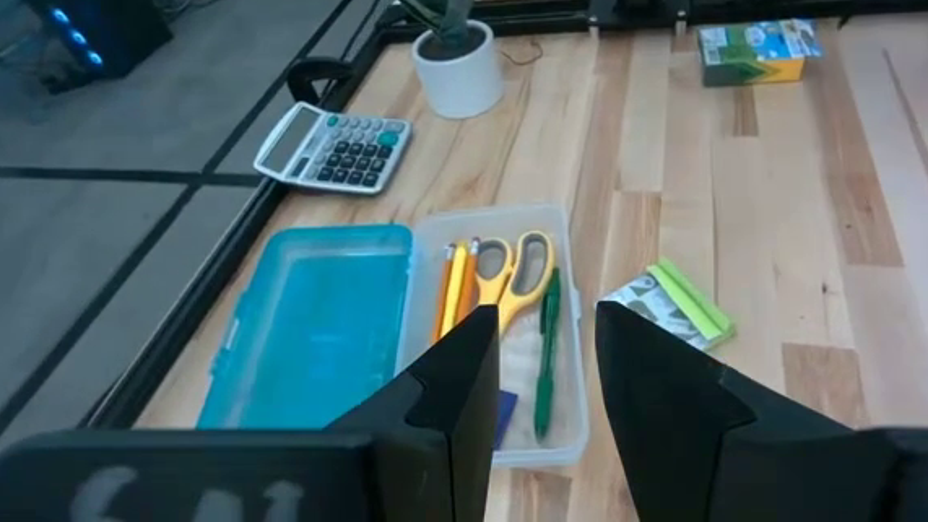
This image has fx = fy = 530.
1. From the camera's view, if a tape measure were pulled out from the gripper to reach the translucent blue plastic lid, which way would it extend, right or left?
Left
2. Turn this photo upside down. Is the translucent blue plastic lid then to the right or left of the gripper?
Right
